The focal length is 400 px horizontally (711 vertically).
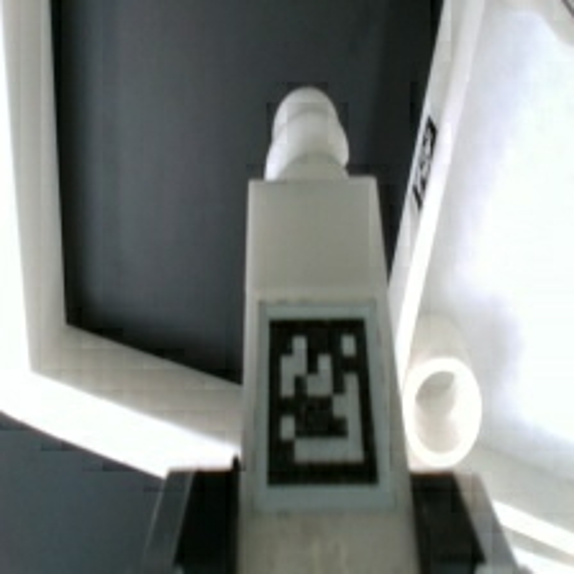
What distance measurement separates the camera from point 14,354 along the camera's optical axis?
0.20 m

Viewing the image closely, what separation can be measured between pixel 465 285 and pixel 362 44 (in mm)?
81

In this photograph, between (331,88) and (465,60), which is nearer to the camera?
(465,60)

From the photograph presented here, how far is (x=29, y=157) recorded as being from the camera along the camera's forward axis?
7.49 inches

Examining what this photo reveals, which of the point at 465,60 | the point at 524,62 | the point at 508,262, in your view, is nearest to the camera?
the point at 465,60

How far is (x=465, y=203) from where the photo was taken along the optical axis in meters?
0.19

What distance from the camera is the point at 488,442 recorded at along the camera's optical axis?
0.699 ft

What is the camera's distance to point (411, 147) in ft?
0.61

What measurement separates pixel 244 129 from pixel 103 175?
0.250ft

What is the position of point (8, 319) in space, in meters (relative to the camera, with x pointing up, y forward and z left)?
(-0.010, 0.200, 0.139)

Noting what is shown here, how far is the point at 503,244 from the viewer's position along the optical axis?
0.619 ft

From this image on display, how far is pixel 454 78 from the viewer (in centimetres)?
14.7

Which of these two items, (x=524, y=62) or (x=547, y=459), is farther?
(x=547, y=459)

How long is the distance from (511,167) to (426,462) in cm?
8.4

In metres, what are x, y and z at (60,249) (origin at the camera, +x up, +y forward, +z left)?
(0.010, 0.219, 0.125)

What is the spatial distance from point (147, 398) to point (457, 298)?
15.9 cm

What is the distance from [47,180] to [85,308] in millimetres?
45

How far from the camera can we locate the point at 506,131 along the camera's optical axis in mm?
177

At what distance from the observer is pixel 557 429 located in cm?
20.6

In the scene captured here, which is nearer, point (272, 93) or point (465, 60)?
point (465, 60)

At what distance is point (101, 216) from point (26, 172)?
0.115ft

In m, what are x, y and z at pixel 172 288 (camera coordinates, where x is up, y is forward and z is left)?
(-0.002, 0.218, 0.064)

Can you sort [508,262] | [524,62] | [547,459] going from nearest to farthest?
[524,62] → [508,262] → [547,459]
